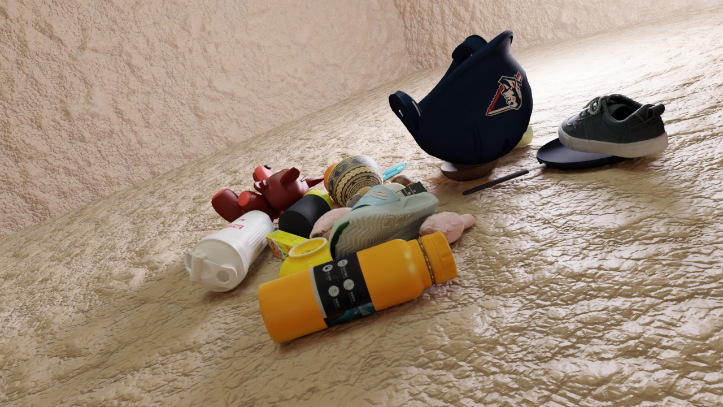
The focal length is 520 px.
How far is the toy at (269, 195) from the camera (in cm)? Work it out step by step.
Opposite edges: (211, 203), (323, 178)
Real size parallel to the image plane ≈ 23.5 cm
Size in pixels = √((323 - 211)² + (203 - 178)²) = 115 px
Distance from the camera = focal length · real size / size in pixels = 520 · 23.5 / 115 = 106.3 cm
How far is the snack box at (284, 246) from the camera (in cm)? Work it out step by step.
Opposite edges: (275, 256), (299, 235)
Real size parallel to the image plane ≈ 5.3 cm
Size in pixels = √((299 - 275)² + (256 - 235)²) = 32 px
Distance from the camera = focal length · real size / size in pixels = 520 · 5.3 / 32 = 86.1 cm
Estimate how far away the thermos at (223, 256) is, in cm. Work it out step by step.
Opposite edges: (190, 279), (274, 228)
Real size parallel to the image plane ≈ 17.1 cm
Size in pixels = √((274 - 190)² + (279 - 228)²) = 98 px
Distance from the camera = focal length · real size / size in pixels = 520 · 17.1 / 98 = 90.7 cm
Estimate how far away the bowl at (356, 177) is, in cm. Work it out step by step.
Opposite edges: (328, 193), (376, 163)
Real size parallel to the image plane ≈ 11.1 cm
Size in pixels = √((376 - 328)² + (193 - 163)²) = 57 px
Distance from the camera = focal length · real size / size in pixels = 520 · 11.1 / 57 = 101.3 cm
